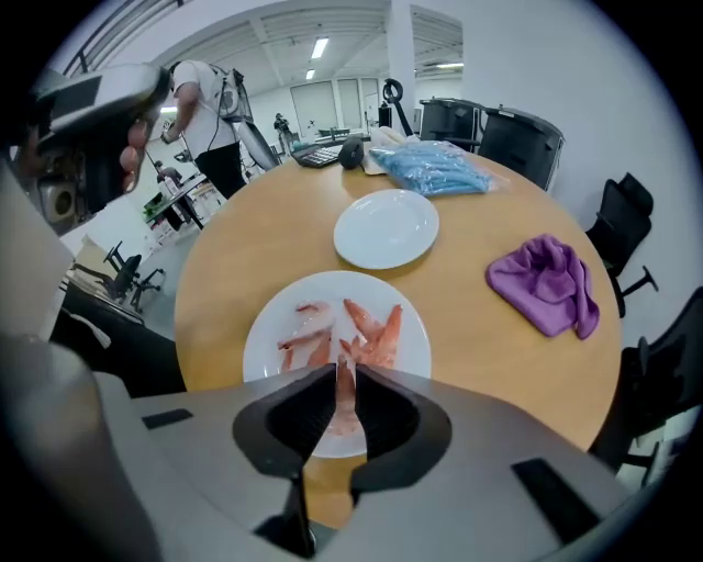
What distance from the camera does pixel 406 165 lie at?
0.876 ft

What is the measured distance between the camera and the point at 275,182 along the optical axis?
38.9cm

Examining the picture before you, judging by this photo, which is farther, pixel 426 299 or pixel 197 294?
pixel 197 294

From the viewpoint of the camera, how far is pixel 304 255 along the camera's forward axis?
20.3 centimetres

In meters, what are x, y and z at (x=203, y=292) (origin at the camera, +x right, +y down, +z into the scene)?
(-0.202, 0.013, 0.191)

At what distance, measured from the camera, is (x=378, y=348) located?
12.2 cm

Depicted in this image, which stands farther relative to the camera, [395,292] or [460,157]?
[460,157]

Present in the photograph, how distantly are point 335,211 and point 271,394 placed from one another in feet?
0.84

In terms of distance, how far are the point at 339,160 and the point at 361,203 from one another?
21.4cm

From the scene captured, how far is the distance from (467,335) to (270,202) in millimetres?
395

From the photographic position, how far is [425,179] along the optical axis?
9.57 inches

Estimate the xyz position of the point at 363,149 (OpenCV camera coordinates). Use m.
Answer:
(0.037, -0.320, 0.333)

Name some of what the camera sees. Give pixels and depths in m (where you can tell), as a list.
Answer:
- pale shrimp (344, 401)
- white plate (263, 330): 0.140 m

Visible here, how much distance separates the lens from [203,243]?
26.9 centimetres

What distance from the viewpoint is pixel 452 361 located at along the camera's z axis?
0.12m

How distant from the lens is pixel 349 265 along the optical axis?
7.27 inches

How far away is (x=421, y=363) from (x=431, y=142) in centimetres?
50.3
